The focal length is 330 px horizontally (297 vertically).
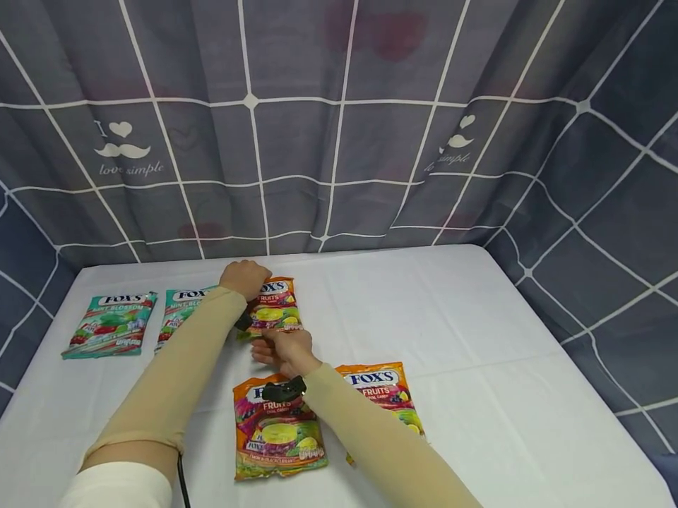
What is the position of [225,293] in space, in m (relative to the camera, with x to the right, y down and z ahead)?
(-0.177, 0.068, 0.492)

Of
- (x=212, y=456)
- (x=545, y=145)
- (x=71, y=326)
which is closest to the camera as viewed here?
(x=212, y=456)

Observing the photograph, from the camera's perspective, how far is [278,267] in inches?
31.57

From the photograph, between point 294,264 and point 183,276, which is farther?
point 294,264

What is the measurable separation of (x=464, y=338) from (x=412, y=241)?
0.959ft

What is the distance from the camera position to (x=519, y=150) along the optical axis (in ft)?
2.263

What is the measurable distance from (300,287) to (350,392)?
0.355m

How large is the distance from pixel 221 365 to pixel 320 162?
454 millimetres

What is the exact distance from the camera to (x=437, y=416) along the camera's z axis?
1.834 feet

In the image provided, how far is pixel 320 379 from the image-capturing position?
18.18 inches

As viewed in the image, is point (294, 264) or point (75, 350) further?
point (294, 264)

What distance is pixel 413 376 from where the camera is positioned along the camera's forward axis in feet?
1.978

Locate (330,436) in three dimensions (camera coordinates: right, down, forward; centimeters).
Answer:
(-1.5, 31.1, 50.3)

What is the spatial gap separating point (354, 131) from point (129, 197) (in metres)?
0.453

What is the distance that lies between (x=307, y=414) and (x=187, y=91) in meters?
0.587

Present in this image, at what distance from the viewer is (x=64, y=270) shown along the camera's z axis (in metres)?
0.641

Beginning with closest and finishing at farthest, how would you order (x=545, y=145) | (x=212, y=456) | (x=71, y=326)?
(x=212, y=456) < (x=71, y=326) < (x=545, y=145)

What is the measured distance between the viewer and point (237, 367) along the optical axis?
580 millimetres

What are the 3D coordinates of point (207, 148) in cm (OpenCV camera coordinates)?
(-22.8, -20.4, 54.4)

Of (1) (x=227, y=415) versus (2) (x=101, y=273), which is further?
(2) (x=101, y=273)

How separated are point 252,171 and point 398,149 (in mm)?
274

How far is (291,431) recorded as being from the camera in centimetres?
49.0

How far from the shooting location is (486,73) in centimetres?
54.8
